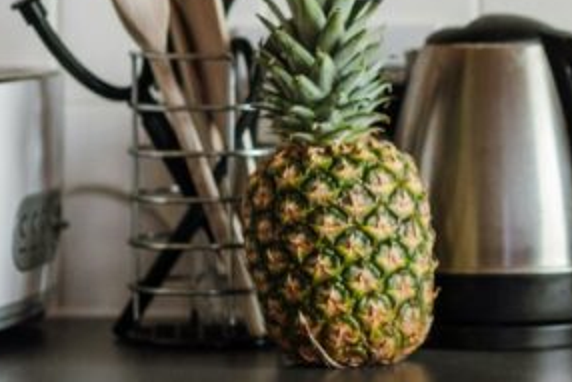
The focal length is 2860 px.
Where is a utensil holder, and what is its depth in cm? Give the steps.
Pixel: (179, 221)
Opposite edges: (185, 347), (193, 55)
Size in the image = √((193 - 185)² + (347 - 55)²) = 292 px
True size ≈ 19.8 cm
Depth = focal length · true size / size in the image = 2860 · 19.8 / 292 = 193.9 cm
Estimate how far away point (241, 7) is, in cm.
205.7
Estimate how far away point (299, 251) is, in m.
1.739
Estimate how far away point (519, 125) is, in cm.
185.5
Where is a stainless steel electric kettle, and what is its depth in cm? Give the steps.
Pixel: (535, 181)
Opposite edges: (523, 21), (547, 345)
Size in the image = √((547 - 523)² + (345 - 21)²) = 325 px
True size ≈ 21.1 cm
Depth = focal length · true size / size in the image = 2860 · 21.1 / 325 = 185.7 cm
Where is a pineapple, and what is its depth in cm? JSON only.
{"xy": [333, 179], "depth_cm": 174.7}
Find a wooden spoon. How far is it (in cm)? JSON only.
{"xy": [151, 35], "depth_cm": 189.1}
